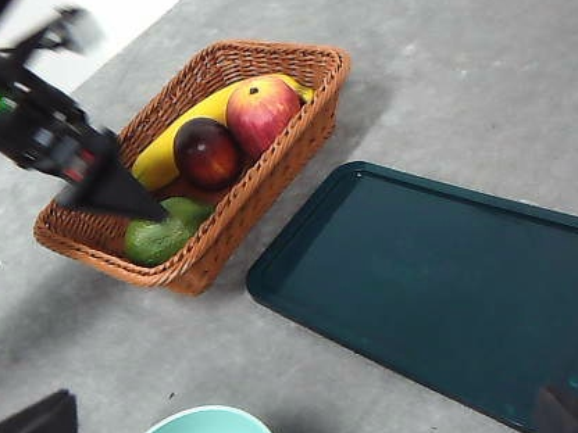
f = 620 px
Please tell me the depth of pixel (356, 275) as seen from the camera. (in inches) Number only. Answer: 19.0
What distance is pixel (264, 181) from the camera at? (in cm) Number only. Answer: 53.6
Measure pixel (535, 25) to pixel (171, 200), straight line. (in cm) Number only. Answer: 39.3
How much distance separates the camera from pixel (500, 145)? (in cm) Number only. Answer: 52.8
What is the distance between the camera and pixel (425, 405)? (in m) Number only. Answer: 0.392
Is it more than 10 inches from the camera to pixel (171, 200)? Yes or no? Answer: yes
